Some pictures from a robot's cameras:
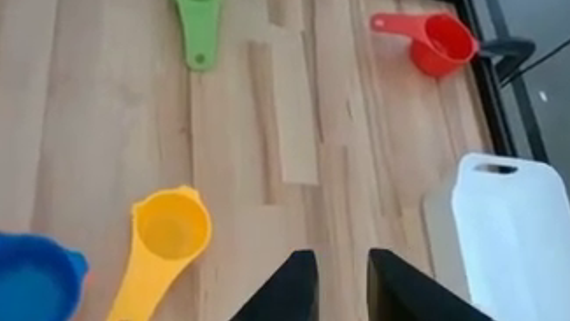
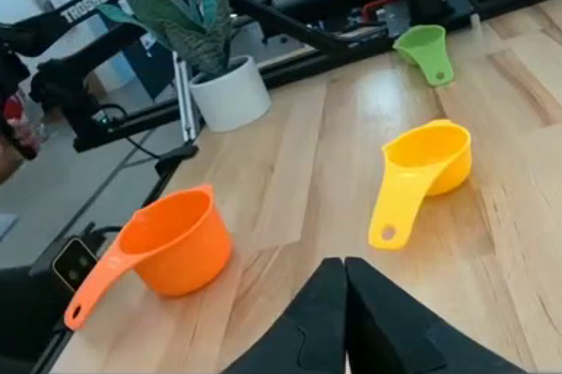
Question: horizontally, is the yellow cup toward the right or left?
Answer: Right

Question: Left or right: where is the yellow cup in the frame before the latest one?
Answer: Left

